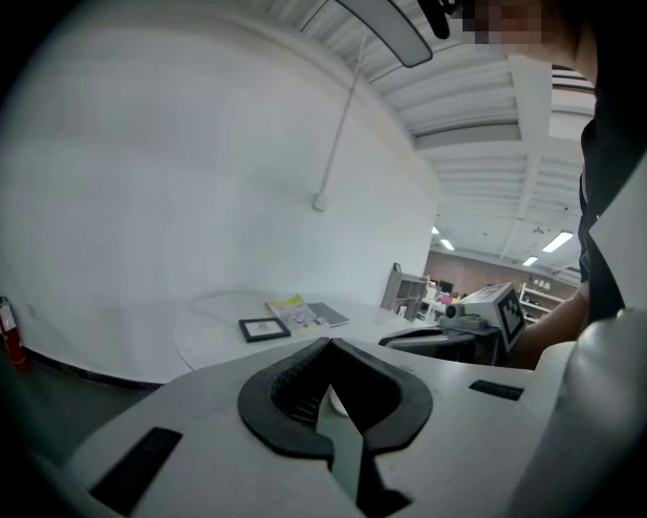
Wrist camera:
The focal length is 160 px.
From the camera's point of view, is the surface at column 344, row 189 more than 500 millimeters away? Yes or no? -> Yes
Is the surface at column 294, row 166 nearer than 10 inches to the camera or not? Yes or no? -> No
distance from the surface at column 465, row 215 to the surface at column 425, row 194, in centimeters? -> About 204.1 centimeters
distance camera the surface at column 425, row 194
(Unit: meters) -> About 1.708 meters
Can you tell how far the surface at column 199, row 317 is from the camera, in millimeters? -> About 443 millimeters
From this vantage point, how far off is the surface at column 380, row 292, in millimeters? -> About 1498 millimeters
